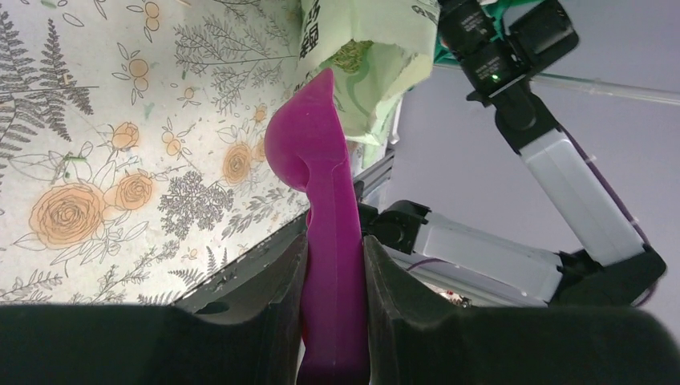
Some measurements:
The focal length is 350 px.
Prompt: Am I, at my fingertips, closer than 9 cm to the purple scoop at 305,146? True or false?
Response: true

